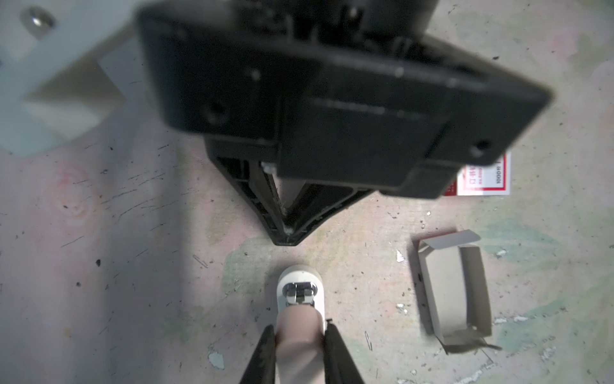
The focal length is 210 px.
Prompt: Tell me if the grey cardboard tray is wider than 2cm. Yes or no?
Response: yes

